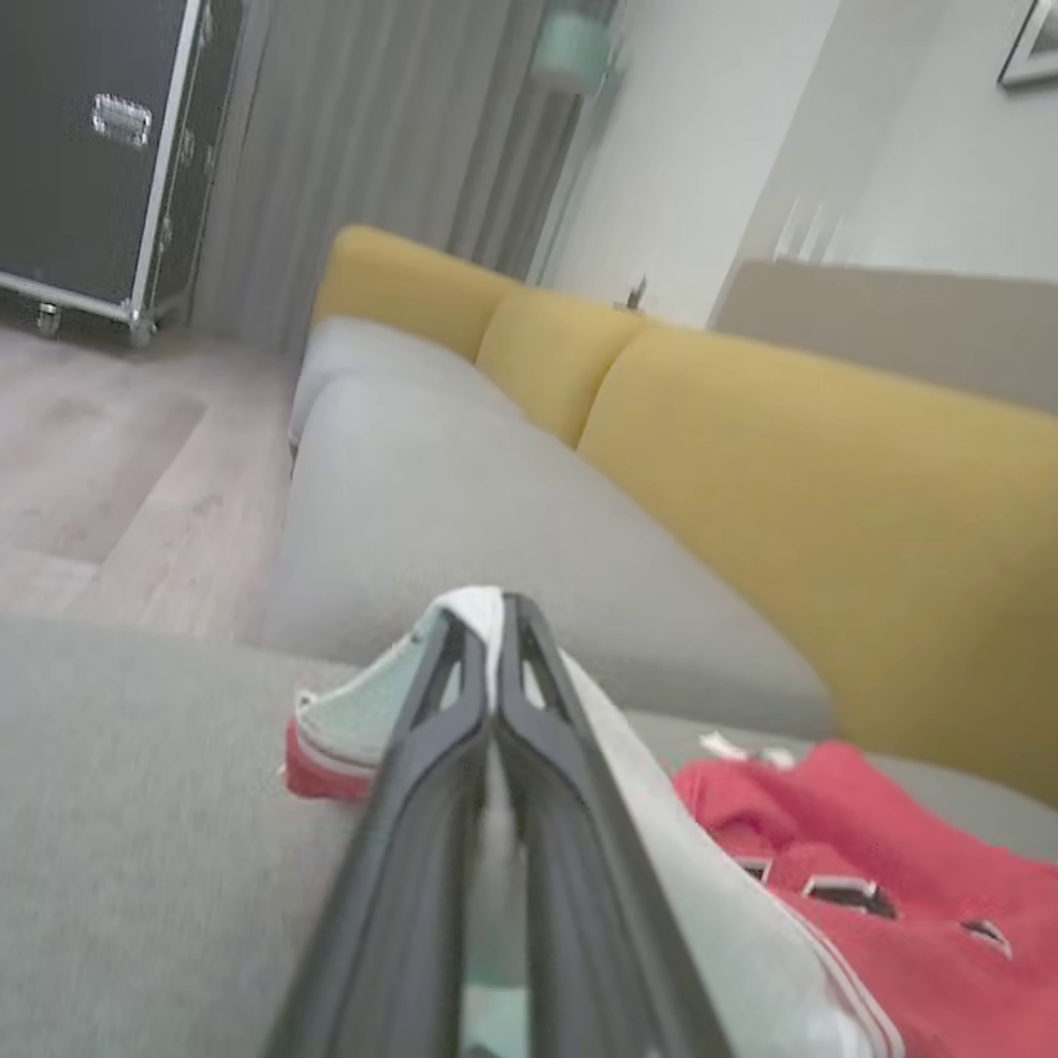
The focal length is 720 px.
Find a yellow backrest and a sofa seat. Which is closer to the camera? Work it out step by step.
Yellow backrest: at (966, 545), depth ≈ 71.7 cm
Sofa seat: at (444, 497), depth ≈ 81.6 cm
Compare the depths: 71.7 < 81.6
Closer: yellow backrest
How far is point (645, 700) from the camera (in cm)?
66.2
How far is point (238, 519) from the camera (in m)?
1.462
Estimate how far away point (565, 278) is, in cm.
295.6
